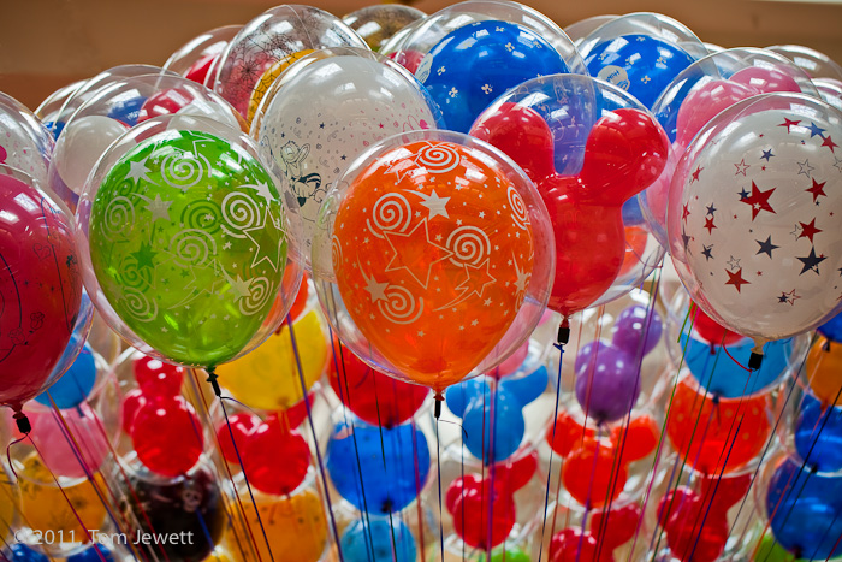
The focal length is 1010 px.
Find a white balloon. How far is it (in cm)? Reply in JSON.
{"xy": [336, 123], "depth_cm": 165.6}
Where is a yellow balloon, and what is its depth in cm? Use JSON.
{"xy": [278, 367], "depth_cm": 216.0}
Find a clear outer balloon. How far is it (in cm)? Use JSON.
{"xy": [433, 258], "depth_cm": 143.6}
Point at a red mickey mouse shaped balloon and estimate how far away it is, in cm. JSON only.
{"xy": [583, 190], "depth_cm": 167.2}
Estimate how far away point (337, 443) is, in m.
2.245
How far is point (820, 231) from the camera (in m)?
1.522
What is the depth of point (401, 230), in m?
1.440
